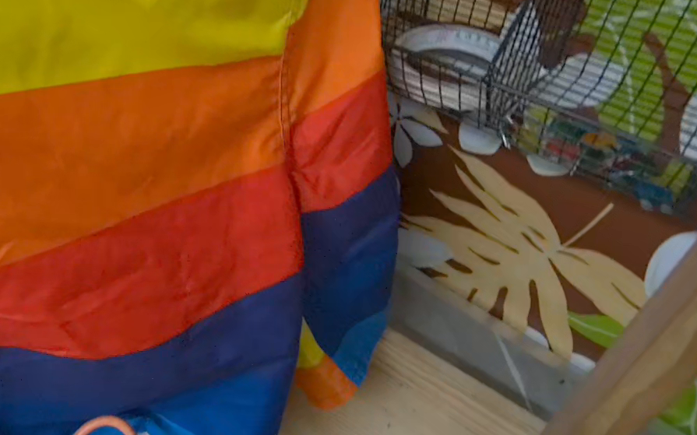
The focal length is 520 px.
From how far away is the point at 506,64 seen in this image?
0.488 metres

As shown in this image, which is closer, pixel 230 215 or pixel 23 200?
pixel 23 200

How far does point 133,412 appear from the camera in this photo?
1.142 feet

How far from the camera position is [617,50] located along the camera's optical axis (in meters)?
0.470

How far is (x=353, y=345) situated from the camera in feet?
1.538

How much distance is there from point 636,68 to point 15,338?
47.0 cm

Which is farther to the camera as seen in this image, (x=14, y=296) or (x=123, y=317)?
(x=123, y=317)

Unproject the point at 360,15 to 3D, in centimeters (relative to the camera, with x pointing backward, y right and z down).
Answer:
(-34.3, 0.4, -11.8)

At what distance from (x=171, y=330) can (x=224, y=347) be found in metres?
0.042

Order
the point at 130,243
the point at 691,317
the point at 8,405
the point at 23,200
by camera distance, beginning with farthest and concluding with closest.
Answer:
the point at 8,405
the point at 130,243
the point at 691,317
the point at 23,200

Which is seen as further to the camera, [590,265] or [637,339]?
[590,265]

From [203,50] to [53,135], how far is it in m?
0.089

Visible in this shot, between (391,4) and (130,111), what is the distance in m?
0.369

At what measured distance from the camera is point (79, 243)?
0.733ft

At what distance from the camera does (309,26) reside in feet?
1.057

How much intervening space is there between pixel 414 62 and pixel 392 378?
0.958 feet

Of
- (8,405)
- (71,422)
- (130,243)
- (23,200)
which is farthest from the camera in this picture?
(71,422)

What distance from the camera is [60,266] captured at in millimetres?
218

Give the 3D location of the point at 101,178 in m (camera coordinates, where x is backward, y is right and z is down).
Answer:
(-0.227, -0.115, -0.017)

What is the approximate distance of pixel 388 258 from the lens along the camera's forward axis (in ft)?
1.509

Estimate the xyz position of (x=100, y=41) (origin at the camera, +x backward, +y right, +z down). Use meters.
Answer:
(-0.205, -0.105, -0.071)

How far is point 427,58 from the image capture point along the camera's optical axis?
1.413 feet

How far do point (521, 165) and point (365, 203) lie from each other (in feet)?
0.736
